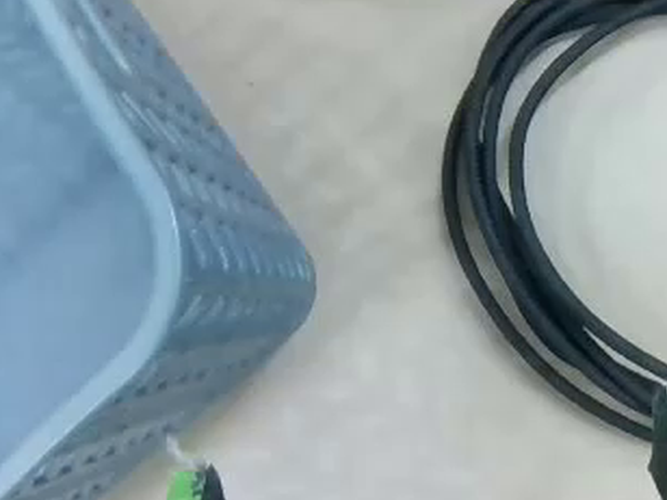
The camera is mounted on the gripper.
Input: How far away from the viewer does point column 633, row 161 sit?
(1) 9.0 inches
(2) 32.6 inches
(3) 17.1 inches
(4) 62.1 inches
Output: (1)
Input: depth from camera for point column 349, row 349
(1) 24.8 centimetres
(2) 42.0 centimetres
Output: (1)
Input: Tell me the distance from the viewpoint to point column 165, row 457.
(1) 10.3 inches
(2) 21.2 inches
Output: (1)
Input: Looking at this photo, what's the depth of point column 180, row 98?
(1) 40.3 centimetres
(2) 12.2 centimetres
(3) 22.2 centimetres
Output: (3)
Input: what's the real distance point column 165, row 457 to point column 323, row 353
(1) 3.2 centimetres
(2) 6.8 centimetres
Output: (2)
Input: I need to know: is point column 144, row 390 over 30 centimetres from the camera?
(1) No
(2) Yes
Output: (1)
